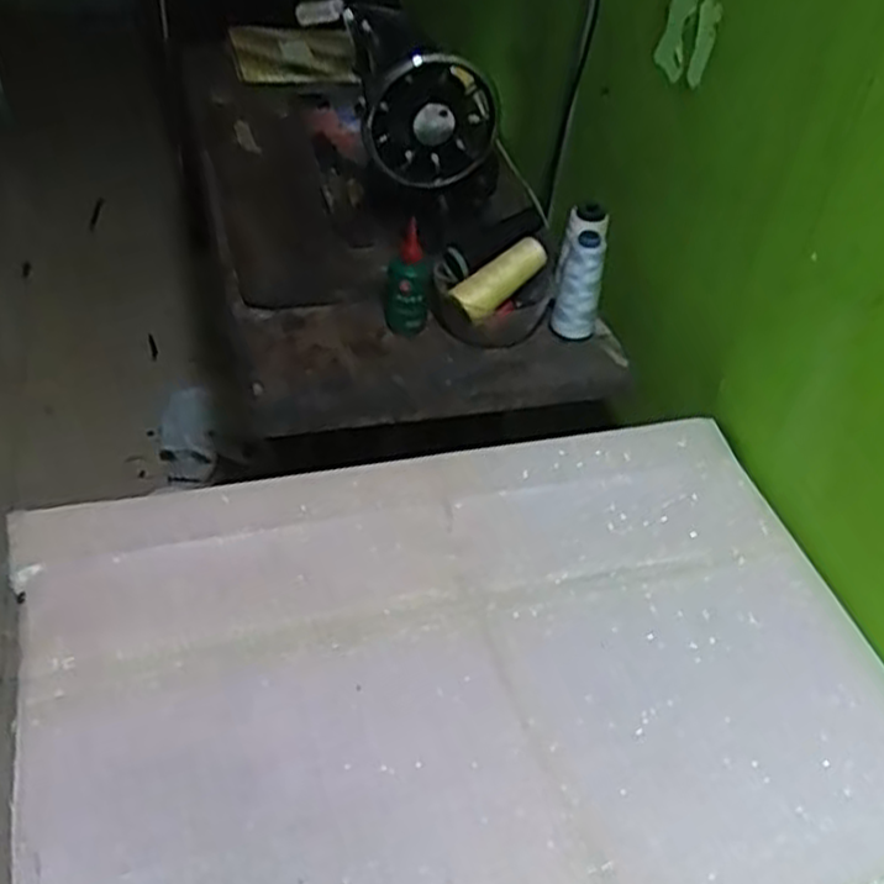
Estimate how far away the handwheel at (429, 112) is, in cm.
94.6
